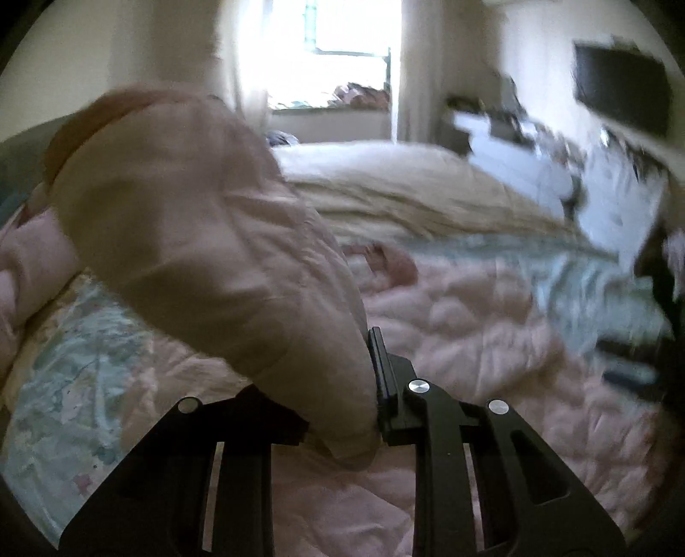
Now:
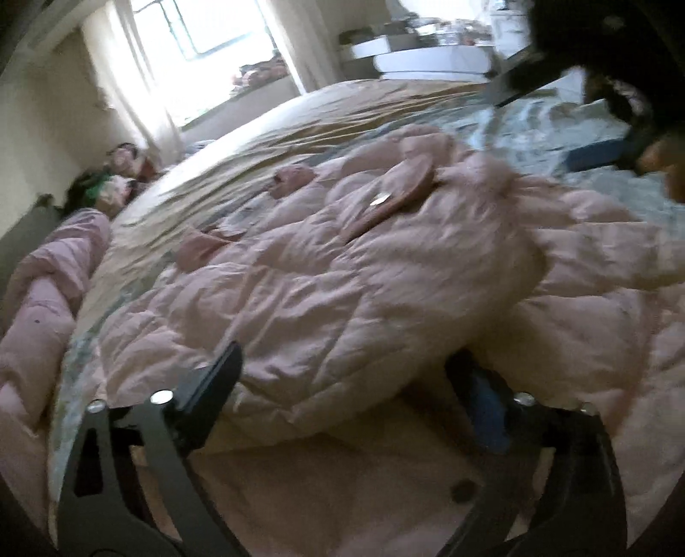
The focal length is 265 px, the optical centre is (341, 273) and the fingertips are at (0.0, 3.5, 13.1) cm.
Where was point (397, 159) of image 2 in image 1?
[488, 300]
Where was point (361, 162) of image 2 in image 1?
[463, 289]
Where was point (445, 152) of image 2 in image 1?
[523, 311]
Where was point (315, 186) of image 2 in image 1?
[425, 295]
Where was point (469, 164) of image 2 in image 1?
[536, 334]
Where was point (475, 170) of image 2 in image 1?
[539, 342]
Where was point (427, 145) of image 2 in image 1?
[514, 298]
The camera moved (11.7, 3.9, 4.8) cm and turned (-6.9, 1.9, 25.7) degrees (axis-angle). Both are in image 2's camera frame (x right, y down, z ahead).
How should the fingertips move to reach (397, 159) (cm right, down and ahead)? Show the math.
Same point in image 1: (488, 300)
Lens distortion: too large to triangulate
Estimated depth ≈ 27.8 cm
Right of the camera ≈ 6.4 cm
Down from the camera ≈ -13.0 cm
Offset = (right, down, depth) - fingertips = (6.4, -13.0, 27.8) - (0.0, 3.5, 13.1) = (6.4, -16.5, 14.7) cm
Is that point where the fingertips would close? no
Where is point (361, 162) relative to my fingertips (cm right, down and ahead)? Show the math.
Same point in image 1: (463, 289)
Lens distortion: too large to triangulate
Estimated depth ≈ 28.6 cm
Right of the camera ≈ 2.3 cm
Down from the camera ≈ -12.8 cm
Offset = (right, down, depth) - fingertips = (2.3, -12.8, 28.6) - (0.0, 3.5, 13.1) = (2.3, -16.3, 15.5) cm
Is that point where the fingertips would close? no
